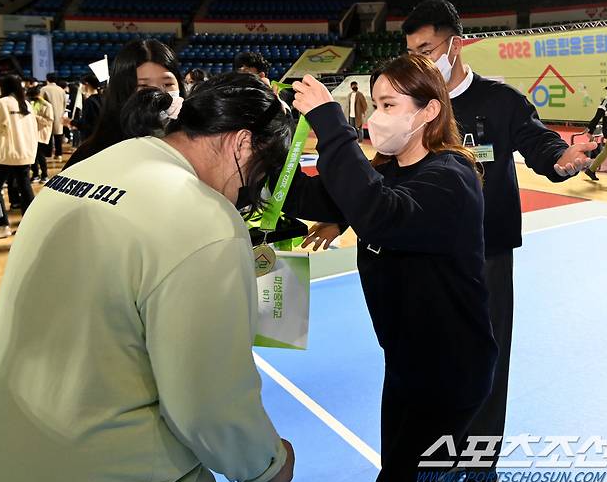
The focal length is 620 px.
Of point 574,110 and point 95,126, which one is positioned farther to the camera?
point 574,110

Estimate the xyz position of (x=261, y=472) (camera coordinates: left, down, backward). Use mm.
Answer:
(71, 393, -1050)

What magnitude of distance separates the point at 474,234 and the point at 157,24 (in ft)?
83.9

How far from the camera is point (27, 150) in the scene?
6426 mm

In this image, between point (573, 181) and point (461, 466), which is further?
point (573, 181)

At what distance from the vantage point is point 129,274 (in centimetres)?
89

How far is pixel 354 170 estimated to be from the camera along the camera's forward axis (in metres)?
1.46

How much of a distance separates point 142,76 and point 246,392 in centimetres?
151

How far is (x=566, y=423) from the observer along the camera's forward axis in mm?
2818

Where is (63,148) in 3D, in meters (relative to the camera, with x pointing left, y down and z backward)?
(5.81, -2.24, -14.90)

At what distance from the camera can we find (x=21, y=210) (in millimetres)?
7270

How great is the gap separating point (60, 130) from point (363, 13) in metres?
18.7

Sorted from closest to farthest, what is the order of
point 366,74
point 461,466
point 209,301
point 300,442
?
point 209,301 < point 461,466 < point 300,442 < point 366,74

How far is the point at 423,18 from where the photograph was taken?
2284mm

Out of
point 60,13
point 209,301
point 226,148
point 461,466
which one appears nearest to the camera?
point 209,301

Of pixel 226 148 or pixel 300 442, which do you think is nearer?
pixel 226 148

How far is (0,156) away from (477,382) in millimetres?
6015

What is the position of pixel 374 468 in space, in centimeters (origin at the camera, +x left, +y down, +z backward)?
(-29, 93, -254)

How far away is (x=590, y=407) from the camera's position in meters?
2.94

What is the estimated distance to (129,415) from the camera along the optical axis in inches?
37.9

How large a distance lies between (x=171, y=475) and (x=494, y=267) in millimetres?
1543

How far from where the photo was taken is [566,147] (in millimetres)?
2203

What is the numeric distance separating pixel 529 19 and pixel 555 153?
77.2 feet
